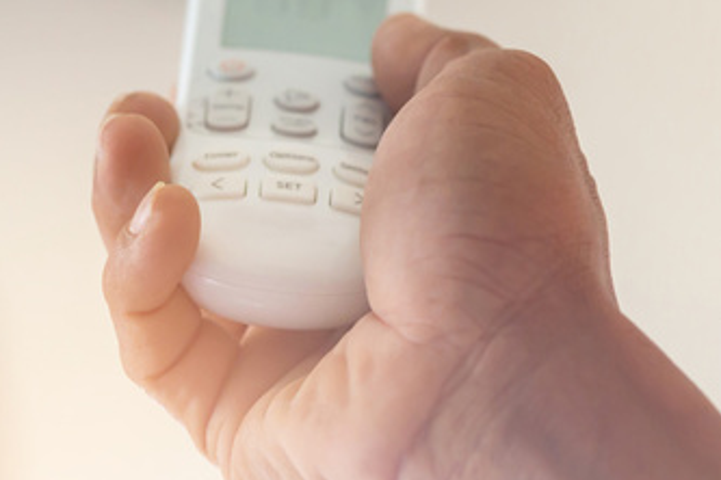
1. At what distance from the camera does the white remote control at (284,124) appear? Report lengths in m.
0.523
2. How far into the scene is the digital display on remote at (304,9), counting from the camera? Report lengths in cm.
55.2
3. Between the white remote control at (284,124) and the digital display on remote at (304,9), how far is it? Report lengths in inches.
1.6
